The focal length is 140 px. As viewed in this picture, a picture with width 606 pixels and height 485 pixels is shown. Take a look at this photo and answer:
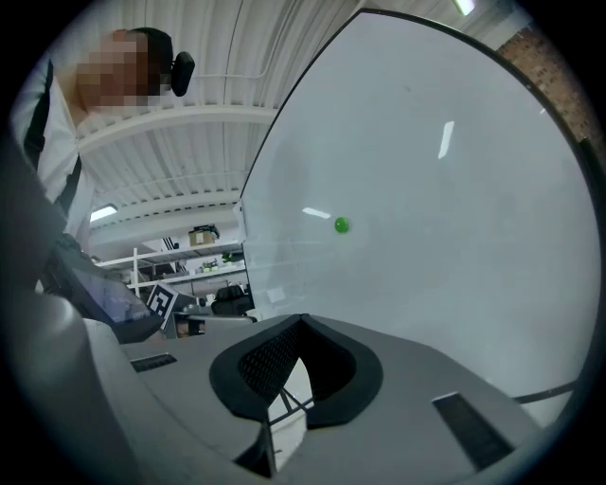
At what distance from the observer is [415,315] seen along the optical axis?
0.597ft

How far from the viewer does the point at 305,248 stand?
393mm

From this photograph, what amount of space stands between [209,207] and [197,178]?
87.4 centimetres

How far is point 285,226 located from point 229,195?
2.763m

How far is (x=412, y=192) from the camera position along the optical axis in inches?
7.06

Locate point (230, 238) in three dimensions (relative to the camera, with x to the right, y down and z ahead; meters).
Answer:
(-1.535, -0.055, 2.800)

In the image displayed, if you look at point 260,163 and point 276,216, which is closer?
point 276,216

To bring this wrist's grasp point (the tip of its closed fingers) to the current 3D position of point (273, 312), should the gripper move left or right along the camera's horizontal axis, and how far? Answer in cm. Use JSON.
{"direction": "left", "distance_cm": 13.8}

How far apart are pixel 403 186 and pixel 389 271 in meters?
0.141

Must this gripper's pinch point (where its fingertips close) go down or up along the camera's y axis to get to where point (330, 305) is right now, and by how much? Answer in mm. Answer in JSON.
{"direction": "down", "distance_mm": 106}

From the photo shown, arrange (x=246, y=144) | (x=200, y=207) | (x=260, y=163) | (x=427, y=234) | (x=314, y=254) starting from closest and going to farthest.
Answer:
(x=427, y=234), (x=314, y=254), (x=260, y=163), (x=246, y=144), (x=200, y=207)

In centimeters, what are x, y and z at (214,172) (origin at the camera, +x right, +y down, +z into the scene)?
(-150.7, -114.7, 204.9)

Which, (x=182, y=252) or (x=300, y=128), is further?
(x=182, y=252)

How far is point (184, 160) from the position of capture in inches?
62.20

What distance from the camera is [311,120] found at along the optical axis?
0.327 meters

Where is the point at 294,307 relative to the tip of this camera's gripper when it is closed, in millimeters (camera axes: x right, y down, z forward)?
(-24, 176, 359)

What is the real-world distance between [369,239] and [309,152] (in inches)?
11.02

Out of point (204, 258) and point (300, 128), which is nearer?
point (300, 128)

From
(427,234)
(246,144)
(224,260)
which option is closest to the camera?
(427,234)

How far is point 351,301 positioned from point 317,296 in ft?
0.356

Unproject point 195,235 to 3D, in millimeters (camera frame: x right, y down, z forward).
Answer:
(-1781, -90, 2023)

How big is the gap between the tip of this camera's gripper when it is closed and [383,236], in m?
0.194

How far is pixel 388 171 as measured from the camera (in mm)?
203

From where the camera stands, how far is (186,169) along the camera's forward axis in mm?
1730

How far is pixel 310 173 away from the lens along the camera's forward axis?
355 millimetres

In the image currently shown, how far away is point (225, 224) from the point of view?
2.831m

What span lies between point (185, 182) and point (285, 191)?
8.662 ft
